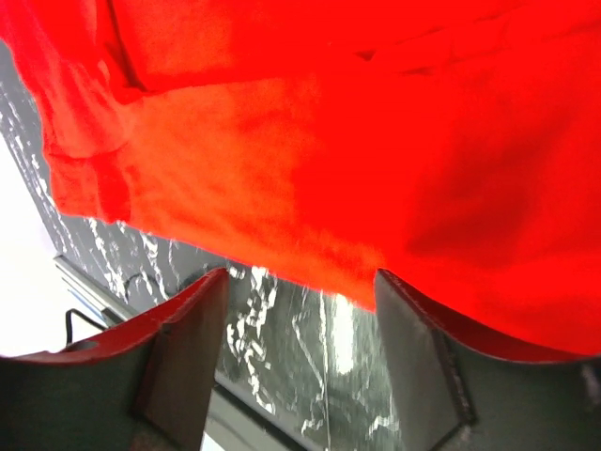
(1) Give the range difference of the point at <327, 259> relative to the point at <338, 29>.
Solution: My estimate is 0.048 m.
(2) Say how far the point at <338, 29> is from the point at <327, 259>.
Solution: Roughly 0.101 m in a straight line.
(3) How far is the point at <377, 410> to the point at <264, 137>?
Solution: I get 0.174 m.
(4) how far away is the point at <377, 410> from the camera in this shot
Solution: It's about 0.224 m away.
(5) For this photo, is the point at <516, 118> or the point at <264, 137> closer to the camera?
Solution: The point at <516, 118> is closer to the camera.
